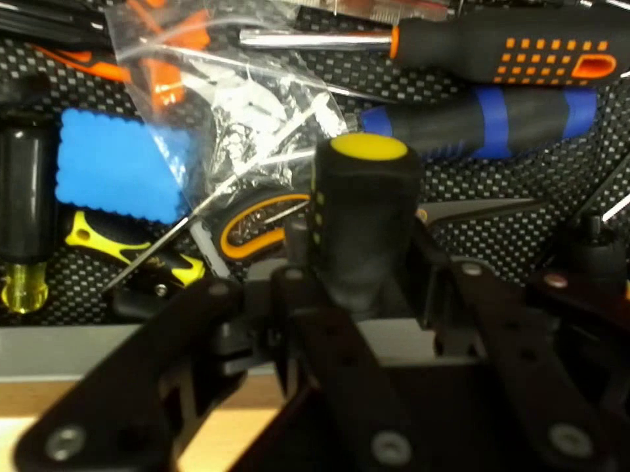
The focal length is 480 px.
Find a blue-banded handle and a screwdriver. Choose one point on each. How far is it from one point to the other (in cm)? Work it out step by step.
Blue-banded handle: pixel (496, 123), depth ≈ 21.9 cm
Screwdriver: pixel (539, 46), depth ≈ 20.0 cm
Offset across the image ≈ 2.9 cm
Depth offset = 21.9 − 20.0 = 1.9 cm
Distance = √(offset across the image² + depth offset²) = √(2.9² + 1.9²) = 3.5 cm
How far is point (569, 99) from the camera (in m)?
0.218
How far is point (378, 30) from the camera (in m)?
0.231
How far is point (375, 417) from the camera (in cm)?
7.4
